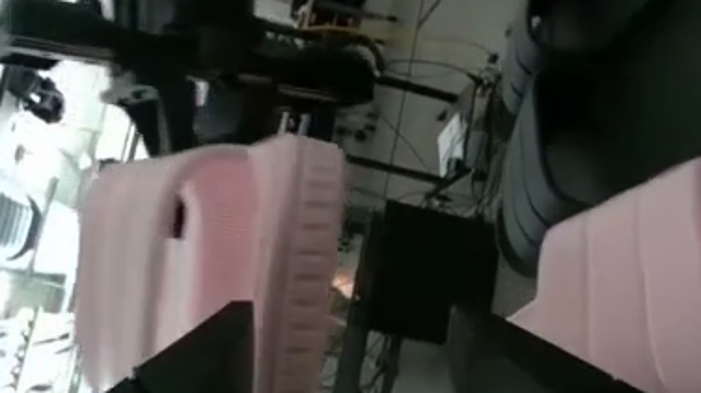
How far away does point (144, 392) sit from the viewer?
6.8 centimetres

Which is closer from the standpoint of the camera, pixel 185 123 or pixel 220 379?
pixel 220 379

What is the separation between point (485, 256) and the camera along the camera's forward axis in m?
2.771

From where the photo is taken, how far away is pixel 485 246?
2781 mm

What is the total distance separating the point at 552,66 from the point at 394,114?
169.24 inches

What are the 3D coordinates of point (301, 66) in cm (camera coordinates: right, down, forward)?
(-2.5, -6.3, 29.7)

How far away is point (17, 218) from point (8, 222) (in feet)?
0.435

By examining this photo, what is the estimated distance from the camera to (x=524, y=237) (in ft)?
1.074

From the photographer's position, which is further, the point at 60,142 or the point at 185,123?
the point at 60,142

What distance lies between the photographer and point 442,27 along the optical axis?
14.101ft

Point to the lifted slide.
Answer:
(258, 274)

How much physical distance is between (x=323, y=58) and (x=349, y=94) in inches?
0.89

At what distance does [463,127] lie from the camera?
3320 millimetres

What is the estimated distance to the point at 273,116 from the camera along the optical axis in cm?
28.6

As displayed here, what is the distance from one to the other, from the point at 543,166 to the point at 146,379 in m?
0.253

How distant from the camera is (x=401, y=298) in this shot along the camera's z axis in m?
2.682

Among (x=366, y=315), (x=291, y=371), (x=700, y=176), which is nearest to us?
(x=291, y=371)

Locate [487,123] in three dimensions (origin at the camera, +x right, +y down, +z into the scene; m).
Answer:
(0.692, -0.370, 3.190)
